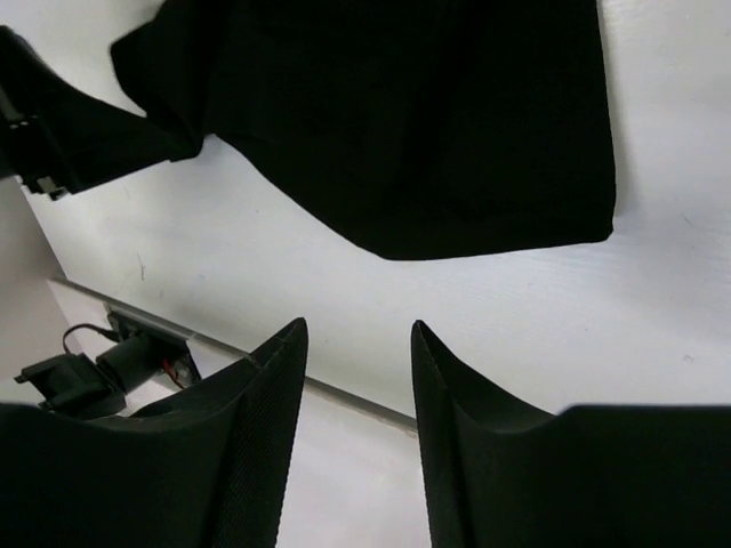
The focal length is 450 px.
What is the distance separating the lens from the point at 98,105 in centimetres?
29.8

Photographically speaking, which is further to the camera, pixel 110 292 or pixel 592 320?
pixel 110 292

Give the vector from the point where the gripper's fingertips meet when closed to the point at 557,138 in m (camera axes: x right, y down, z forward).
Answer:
(0.087, -0.078, 0.048)

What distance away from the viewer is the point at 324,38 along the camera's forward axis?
0.782 feet

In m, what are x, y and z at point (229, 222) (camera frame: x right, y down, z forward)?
(-0.126, -0.042, 0.384)

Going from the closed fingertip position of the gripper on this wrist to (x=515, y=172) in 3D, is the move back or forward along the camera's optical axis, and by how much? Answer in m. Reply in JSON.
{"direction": "forward", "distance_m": 0.065}

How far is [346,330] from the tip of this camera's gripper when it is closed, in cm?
21.3

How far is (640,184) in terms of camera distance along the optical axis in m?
0.196

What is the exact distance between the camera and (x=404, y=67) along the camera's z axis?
8.68 inches

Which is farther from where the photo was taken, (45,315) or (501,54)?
(45,315)

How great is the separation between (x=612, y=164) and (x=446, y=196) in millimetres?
82

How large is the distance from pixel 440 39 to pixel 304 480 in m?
0.497

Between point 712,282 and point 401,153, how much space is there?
159mm

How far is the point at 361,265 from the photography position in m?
0.317

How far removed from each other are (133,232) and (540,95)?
0.461 m

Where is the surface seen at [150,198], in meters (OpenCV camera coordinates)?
(-0.224, -0.072, 0.442)

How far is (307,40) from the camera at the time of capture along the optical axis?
0.802 feet

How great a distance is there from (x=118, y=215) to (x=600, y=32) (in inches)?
19.62

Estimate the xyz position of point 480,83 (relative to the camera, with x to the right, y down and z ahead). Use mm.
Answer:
(48, -86, 205)

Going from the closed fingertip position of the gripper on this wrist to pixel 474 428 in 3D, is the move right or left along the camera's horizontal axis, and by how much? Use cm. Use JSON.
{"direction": "right", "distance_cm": 2.0}

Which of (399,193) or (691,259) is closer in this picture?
(691,259)

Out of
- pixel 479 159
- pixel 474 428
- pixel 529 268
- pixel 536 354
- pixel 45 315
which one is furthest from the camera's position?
pixel 45 315

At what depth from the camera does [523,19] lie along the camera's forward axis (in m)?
0.183

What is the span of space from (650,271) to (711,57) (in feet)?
0.300

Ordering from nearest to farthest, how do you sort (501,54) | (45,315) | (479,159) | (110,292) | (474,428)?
(474,428) < (501,54) < (479,159) < (110,292) < (45,315)

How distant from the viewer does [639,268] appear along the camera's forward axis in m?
0.212

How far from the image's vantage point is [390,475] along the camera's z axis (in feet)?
1.357
